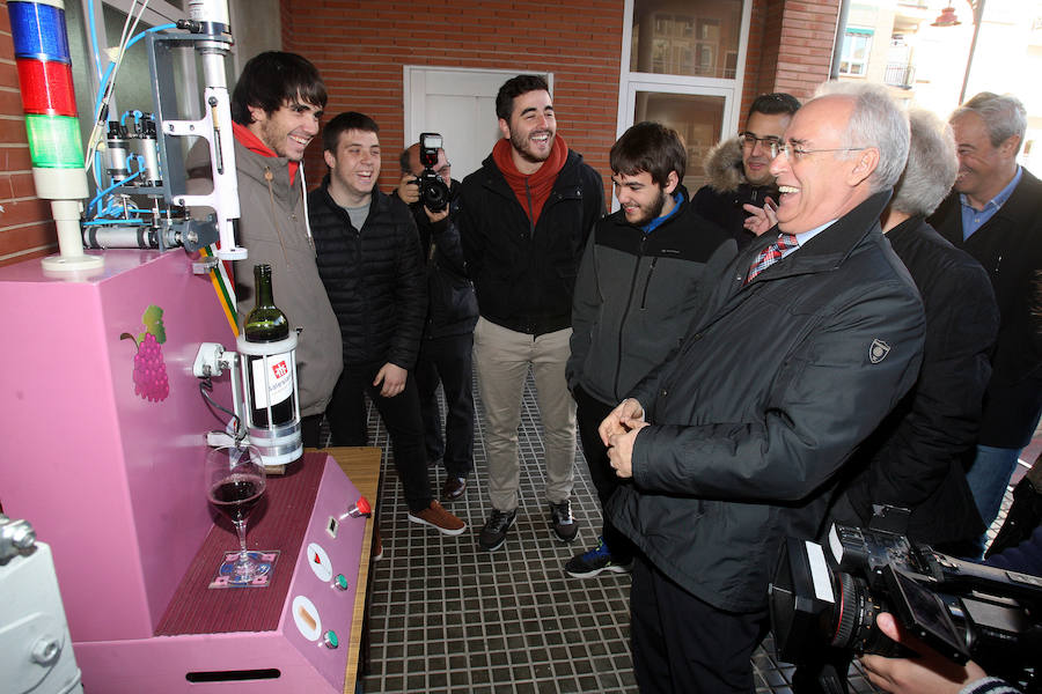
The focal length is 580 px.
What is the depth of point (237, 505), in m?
1.080
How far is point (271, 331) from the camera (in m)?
1.070
